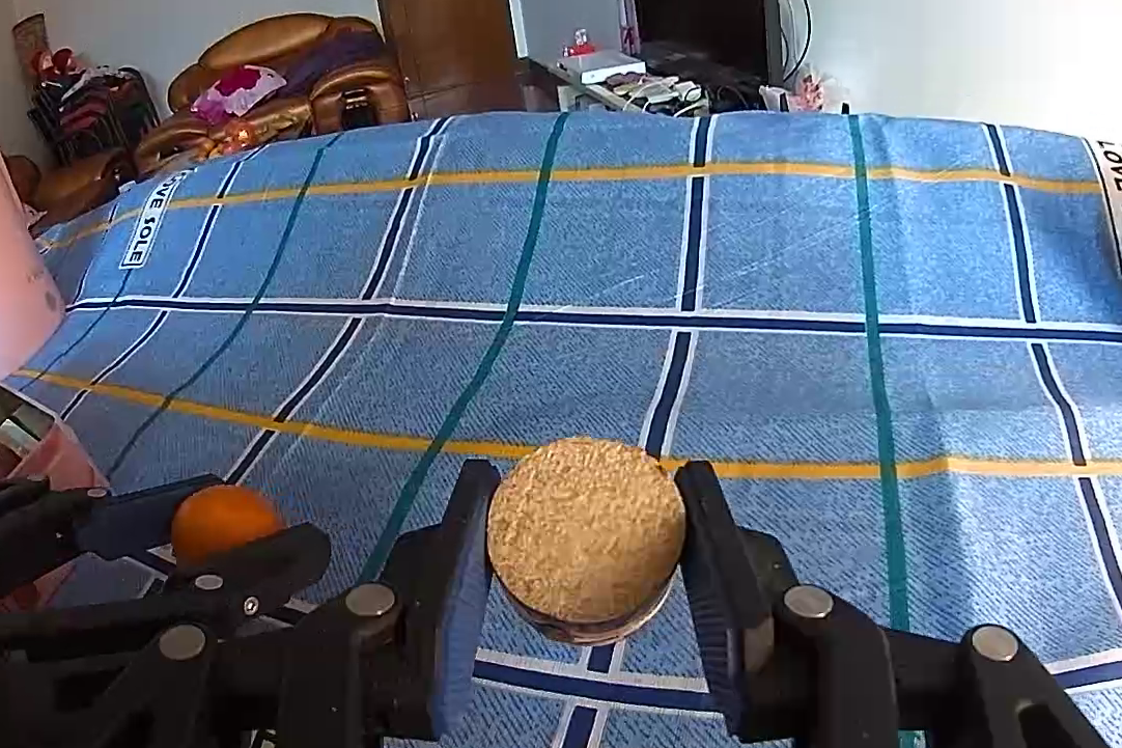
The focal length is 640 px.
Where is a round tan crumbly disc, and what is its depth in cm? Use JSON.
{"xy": [588, 515], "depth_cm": 10.2}
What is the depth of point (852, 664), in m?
0.063
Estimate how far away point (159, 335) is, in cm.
32.0
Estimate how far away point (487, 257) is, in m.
0.302
